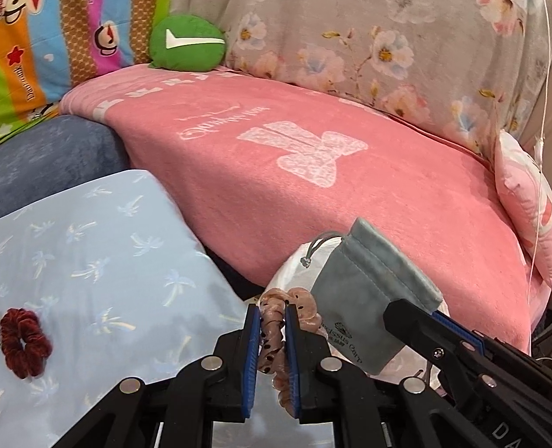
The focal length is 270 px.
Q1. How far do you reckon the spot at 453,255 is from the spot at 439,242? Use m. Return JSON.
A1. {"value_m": 0.033}

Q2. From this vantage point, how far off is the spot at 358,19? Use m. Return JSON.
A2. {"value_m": 0.699}

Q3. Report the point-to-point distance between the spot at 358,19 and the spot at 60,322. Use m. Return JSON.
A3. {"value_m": 1.090}

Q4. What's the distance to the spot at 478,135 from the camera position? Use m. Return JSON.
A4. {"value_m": 0.713}

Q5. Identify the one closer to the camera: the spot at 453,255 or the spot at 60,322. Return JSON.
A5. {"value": "spot at 60,322"}

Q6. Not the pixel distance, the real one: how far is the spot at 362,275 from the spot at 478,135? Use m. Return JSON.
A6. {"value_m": 0.943}

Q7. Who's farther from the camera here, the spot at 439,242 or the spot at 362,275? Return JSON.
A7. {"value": "spot at 439,242"}

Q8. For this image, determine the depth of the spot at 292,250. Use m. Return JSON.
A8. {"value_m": 0.455}

